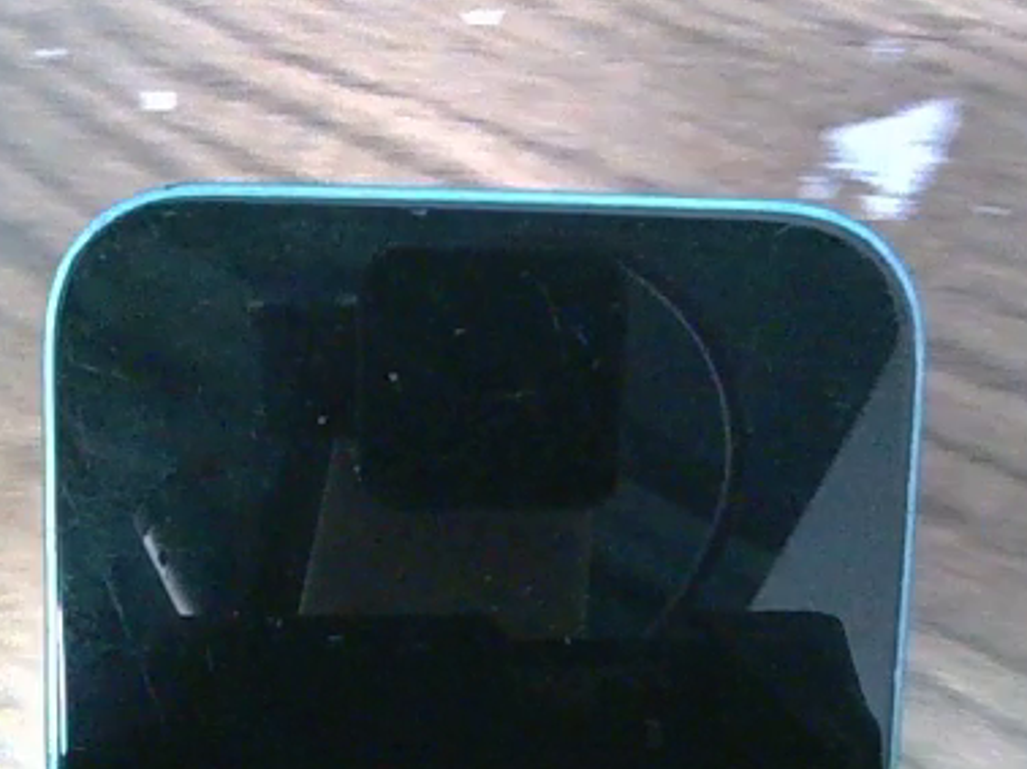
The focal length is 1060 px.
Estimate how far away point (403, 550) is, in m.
0.09
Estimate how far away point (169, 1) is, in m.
0.19
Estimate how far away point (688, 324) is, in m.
0.09
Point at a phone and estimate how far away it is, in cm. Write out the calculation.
Pixel: (479, 514)
Edges: (52, 658), (900, 658)
Span in pixels = 900 - 52 = 848 px
Real span ≈ 7.1 cm
Distance from the camera = focal length * real span / span in pixels = 1060 * 7.1 / 848 = 8.9 cm
